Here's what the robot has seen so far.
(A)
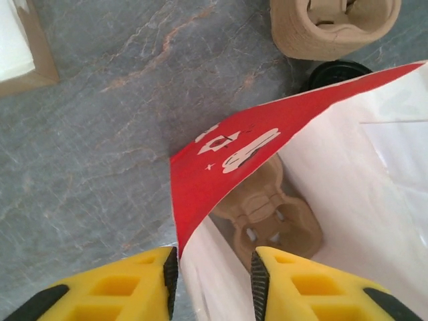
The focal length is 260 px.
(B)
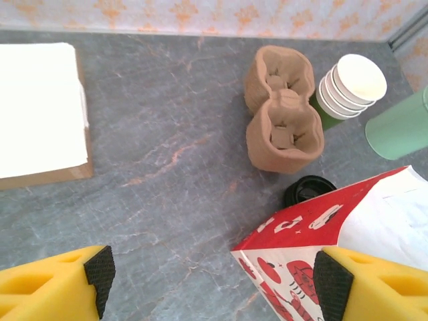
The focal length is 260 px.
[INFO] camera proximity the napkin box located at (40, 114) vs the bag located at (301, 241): The bag
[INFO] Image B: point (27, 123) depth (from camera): 35.9 cm
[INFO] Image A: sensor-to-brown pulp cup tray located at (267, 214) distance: 33.7 cm
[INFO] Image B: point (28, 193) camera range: 38.3 cm
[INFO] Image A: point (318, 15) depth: 27.9 cm
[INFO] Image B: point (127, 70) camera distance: 49.9 cm
